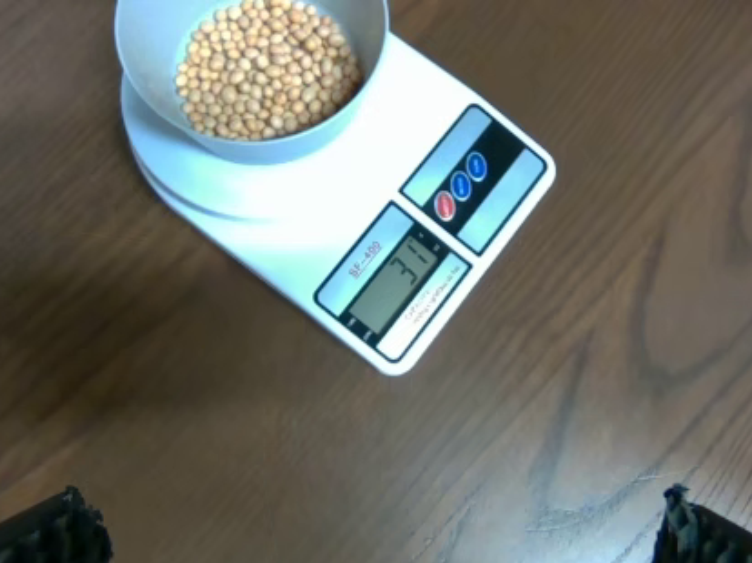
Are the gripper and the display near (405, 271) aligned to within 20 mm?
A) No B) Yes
A) No
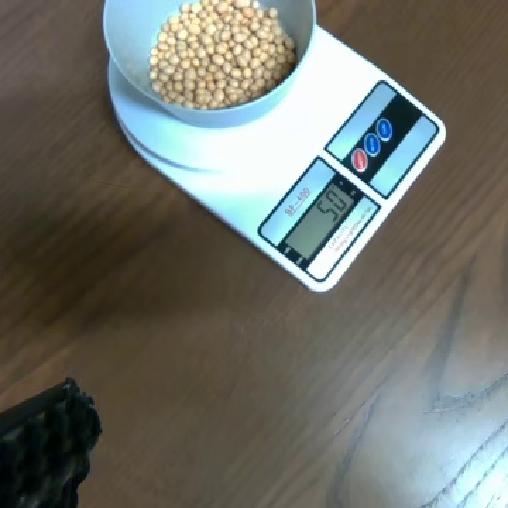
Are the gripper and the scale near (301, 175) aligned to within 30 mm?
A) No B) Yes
B) Yes
